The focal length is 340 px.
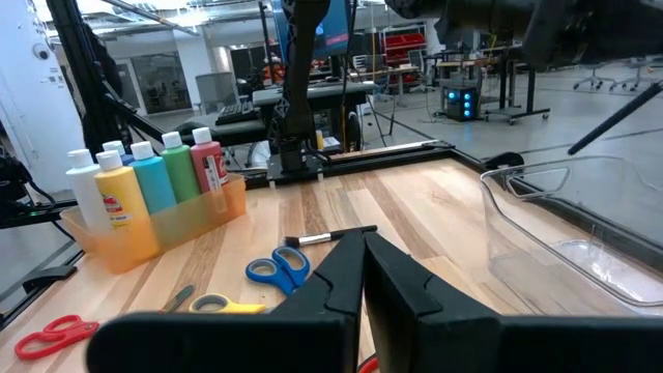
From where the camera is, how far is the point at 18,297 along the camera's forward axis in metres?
0.463

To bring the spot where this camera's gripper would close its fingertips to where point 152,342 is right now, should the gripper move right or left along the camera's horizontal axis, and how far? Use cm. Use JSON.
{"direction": "left", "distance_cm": 2.9}

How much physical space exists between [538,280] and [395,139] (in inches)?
141.14

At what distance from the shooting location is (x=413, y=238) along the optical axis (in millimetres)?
467

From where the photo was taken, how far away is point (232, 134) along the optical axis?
109.6 cm

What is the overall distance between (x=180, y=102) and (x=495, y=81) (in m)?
4.488

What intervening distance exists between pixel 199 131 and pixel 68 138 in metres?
3.674

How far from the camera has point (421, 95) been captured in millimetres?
5070

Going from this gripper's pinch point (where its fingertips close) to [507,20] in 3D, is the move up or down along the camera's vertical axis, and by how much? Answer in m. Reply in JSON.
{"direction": "up", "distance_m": 0.169}

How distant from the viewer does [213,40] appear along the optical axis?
4362 millimetres

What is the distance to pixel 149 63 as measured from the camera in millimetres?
4259

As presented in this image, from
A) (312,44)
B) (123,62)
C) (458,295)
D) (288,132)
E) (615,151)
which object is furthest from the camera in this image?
(123,62)

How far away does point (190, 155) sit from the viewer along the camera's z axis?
558mm

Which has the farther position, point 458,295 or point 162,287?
point 162,287

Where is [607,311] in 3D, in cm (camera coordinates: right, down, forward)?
(25.3, 11.2, 30.5)

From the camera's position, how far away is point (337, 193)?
0.656m

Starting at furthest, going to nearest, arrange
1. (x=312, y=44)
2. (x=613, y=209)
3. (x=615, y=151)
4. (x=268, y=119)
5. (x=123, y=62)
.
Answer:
(x=123, y=62)
(x=615, y=151)
(x=268, y=119)
(x=312, y=44)
(x=613, y=209)

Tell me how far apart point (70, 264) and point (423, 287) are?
2.011 feet

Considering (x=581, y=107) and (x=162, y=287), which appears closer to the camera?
(x=162, y=287)

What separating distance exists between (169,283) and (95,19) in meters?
4.956

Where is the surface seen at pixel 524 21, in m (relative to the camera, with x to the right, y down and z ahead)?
(0.167, -0.144, 0.288)

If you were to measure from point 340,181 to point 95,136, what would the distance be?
48.7 cm

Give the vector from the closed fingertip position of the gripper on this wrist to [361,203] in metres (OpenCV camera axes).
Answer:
(0.043, 0.009, 0.491)

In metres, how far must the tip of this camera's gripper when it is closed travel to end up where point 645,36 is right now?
0.278

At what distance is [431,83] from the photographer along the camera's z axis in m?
4.894

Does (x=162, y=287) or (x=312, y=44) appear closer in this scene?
(x=162, y=287)

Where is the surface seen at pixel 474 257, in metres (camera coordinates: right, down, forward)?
(0.174, 0.084, 0.407)
